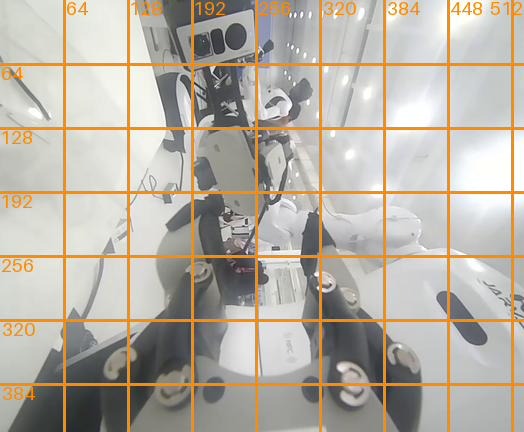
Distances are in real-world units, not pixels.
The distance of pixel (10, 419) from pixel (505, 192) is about 4.687 m.
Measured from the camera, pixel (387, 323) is 0.312 m away.
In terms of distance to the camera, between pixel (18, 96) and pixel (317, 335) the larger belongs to pixel (18, 96).
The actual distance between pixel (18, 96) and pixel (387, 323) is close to 0.488 m.
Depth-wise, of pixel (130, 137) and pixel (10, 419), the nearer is pixel (10, 419).
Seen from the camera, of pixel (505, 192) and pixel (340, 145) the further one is pixel (340, 145).
